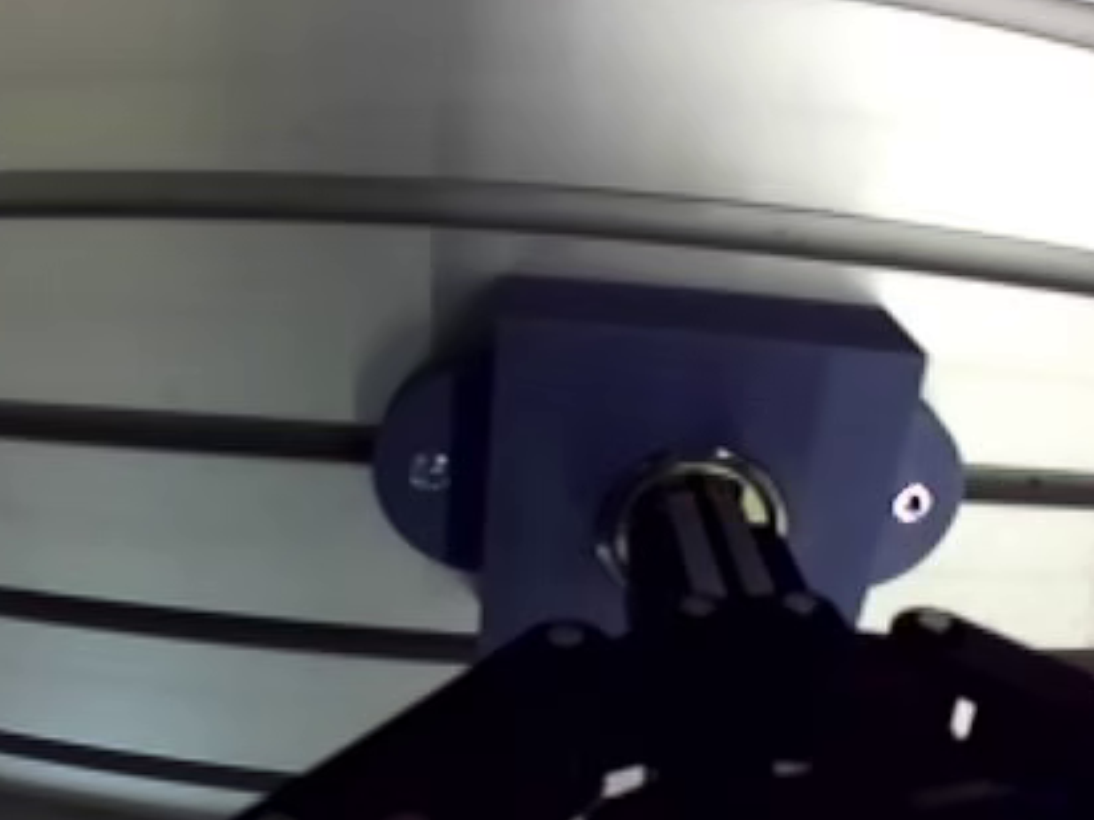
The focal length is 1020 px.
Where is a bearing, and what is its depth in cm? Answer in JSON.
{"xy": [643, 492], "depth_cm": 17.6}
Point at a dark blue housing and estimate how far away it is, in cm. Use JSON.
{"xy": [556, 420], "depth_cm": 17.3}
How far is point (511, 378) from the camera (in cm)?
17.0
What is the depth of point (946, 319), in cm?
19.0
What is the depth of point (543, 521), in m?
0.182
